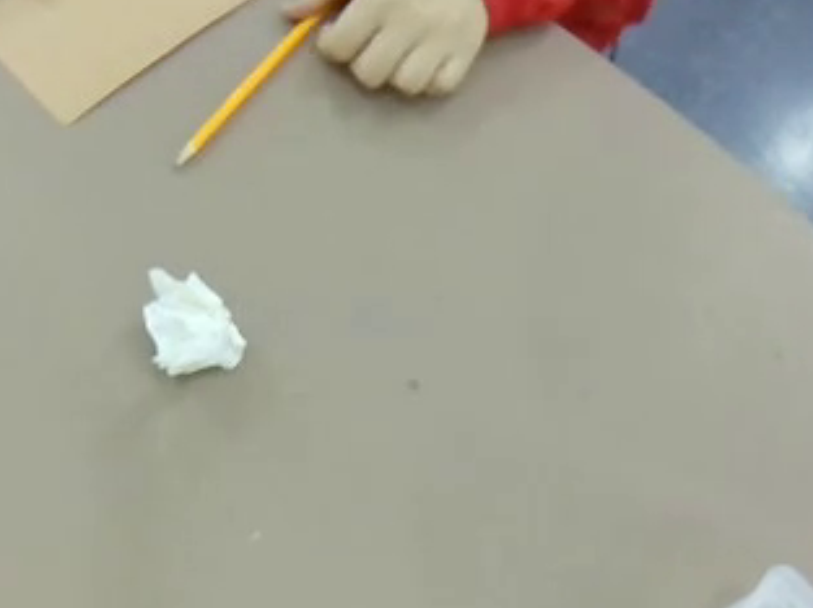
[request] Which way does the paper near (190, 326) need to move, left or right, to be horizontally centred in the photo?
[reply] Right.
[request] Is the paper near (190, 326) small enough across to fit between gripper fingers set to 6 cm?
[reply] Yes.
